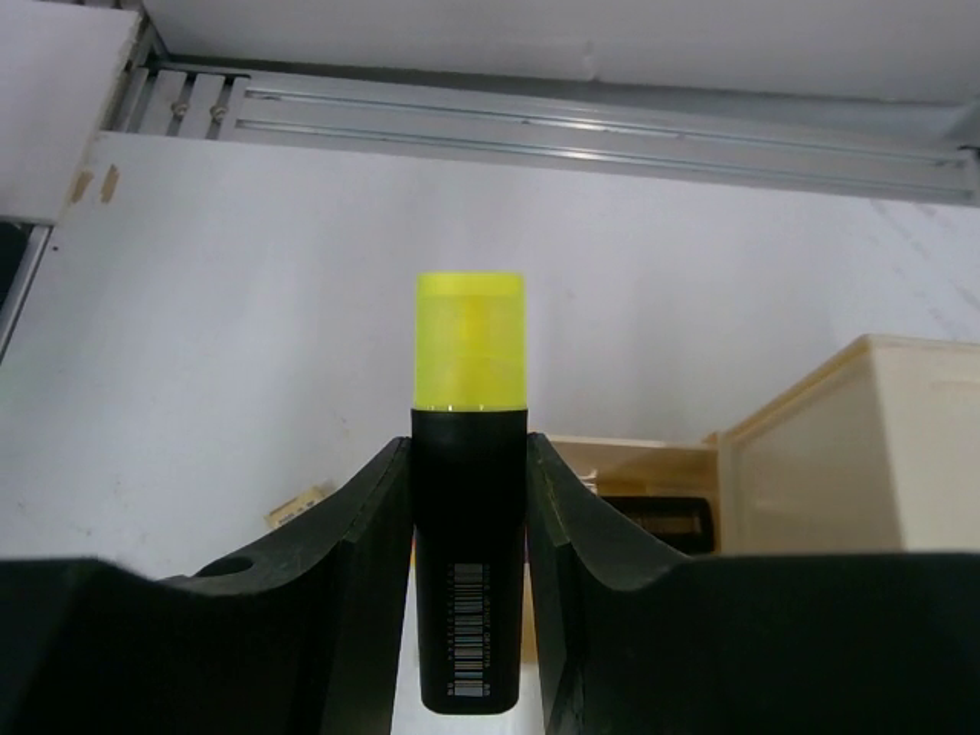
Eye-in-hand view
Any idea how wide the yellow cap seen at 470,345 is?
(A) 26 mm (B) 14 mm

A

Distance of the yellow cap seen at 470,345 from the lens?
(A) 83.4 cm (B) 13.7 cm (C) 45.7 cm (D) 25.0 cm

B

